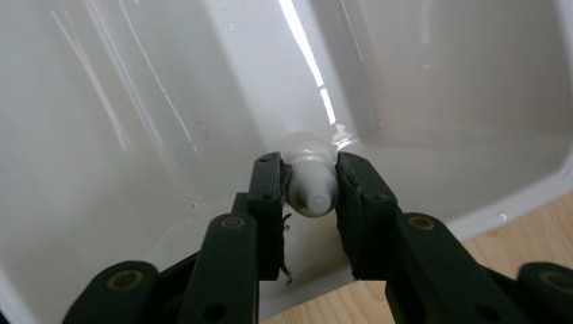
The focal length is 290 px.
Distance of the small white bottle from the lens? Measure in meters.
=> 0.094 m.
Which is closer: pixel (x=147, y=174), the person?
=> This image doesn't seem to have a person in it.
